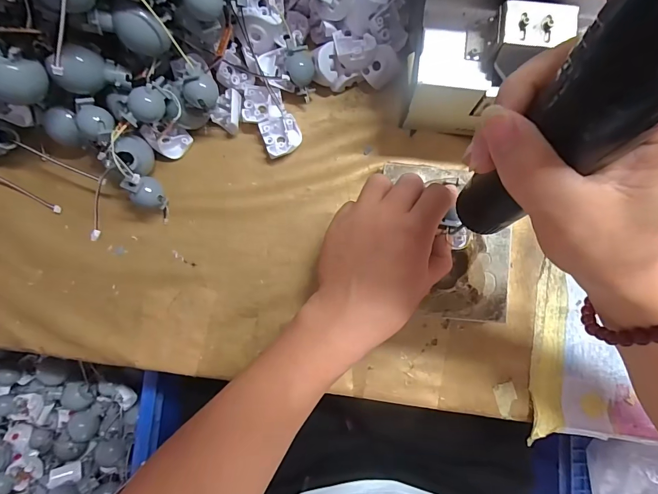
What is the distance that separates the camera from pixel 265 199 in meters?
0.32

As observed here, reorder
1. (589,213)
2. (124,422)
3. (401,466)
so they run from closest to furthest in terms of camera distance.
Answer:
(589,213)
(401,466)
(124,422)

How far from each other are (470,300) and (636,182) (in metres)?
0.16

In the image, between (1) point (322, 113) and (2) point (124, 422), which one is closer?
(1) point (322, 113)

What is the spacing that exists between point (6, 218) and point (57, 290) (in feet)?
0.25

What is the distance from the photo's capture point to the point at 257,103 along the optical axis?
32.7 cm

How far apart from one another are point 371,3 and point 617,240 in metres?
0.26

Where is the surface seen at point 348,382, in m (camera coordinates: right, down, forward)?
(0.017, 0.110, 0.303)

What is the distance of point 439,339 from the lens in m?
0.30

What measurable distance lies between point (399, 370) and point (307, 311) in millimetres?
115

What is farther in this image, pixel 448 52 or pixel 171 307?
pixel 171 307

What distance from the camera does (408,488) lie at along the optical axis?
331mm

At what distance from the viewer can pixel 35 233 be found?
33.0 centimetres

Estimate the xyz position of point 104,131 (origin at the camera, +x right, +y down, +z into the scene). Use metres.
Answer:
(-0.166, -0.086, 0.286)

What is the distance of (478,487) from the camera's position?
1.164ft

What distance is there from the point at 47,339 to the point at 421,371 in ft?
1.03

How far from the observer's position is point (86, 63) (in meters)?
0.28

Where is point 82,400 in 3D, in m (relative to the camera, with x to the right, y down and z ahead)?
(-0.304, 0.190, 0.479)

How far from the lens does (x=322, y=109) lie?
1.082ft

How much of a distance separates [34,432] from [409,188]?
55.2 cm

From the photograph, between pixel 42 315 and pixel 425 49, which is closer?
pixel 425 49

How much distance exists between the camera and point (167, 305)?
318mm

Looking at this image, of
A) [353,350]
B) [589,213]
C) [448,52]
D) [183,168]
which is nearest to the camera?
[589,213]
